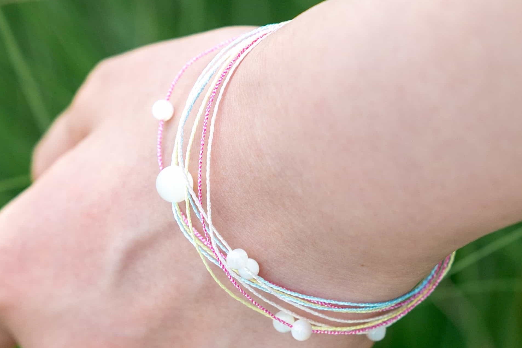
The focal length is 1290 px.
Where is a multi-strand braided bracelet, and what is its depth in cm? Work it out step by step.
Pixel: (239, 260)
Edges: (169, 86), (371, 339)
Apparent size = √((371 − 169)² + (339 − 86)²) = 324 px
Real size ≈ 6.5 cm
Depth = focal length × real size ÷ apparent size = 1290 × 6.5 ÷ 324 = 25.9 cm
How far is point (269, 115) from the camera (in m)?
0.243
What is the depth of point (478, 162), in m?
0.219
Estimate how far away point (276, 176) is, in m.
0.246
